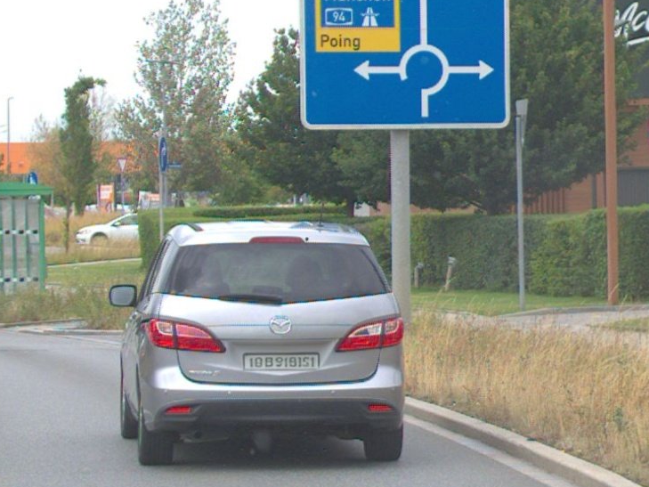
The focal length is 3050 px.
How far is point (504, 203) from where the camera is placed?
57.9 meters

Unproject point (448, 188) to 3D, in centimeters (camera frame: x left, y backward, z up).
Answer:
(-233, -5728, 104)

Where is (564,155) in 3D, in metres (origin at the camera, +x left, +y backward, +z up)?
(-4.50, -56.89, 1.63)

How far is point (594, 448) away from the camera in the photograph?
19944 millimetres

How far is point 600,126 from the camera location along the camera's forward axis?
5612cm

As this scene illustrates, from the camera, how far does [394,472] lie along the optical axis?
19489mm

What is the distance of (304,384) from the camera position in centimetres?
1908

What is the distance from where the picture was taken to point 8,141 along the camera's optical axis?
64.3 meters

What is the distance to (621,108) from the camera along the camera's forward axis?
56326mm

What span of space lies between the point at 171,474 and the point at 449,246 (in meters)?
40.8

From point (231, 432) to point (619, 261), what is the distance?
33.2m

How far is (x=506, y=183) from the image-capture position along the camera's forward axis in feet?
185

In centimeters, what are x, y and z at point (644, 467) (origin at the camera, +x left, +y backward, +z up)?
(-189, -1795, -132)

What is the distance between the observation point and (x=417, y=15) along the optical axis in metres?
36.0
